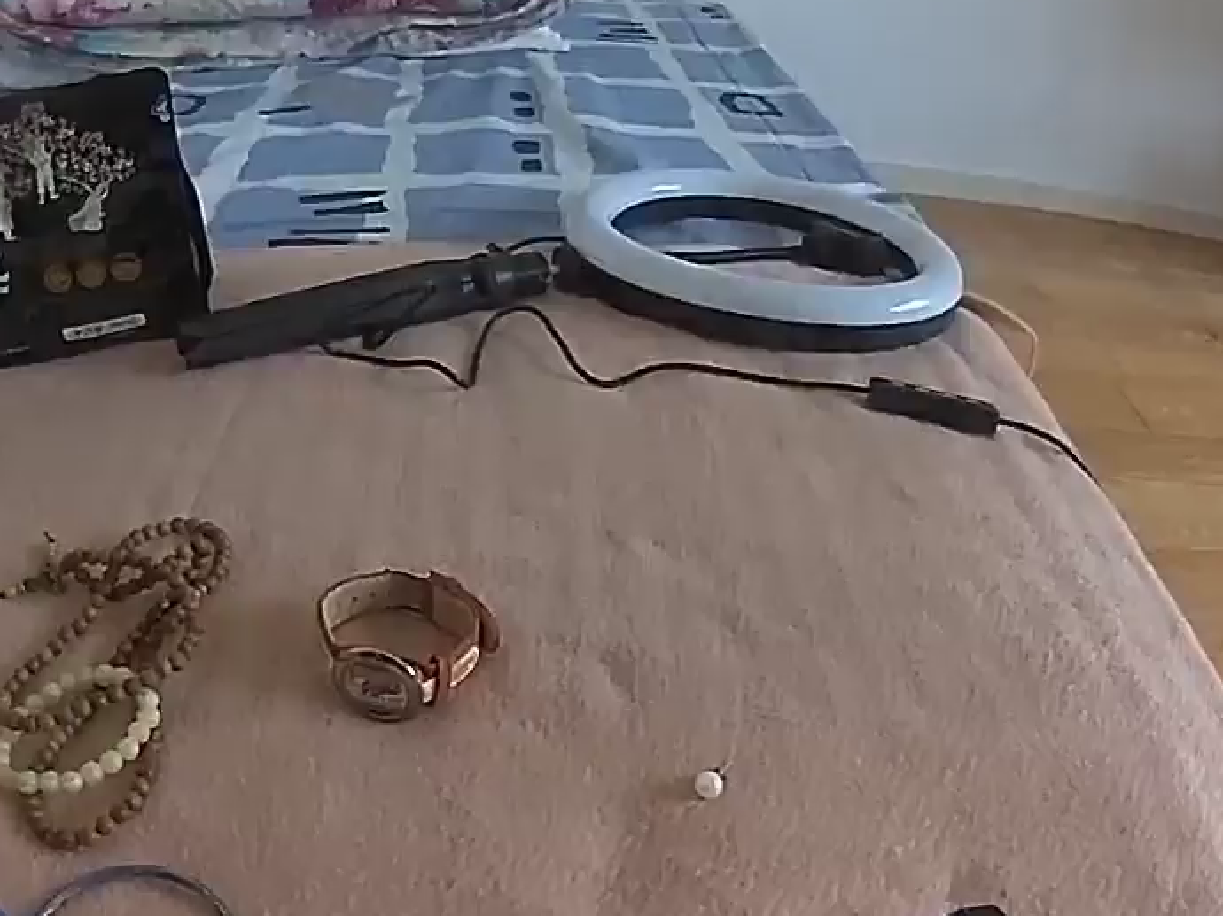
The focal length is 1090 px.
**Which side of the frame, right or left, is free of the brown-strapped watch seen at (381, 681)?**
right

**If you kept only the pixel columns with index below width / 2, would the brown-strapped watch seen at (381, 681) still be visible?**
yes

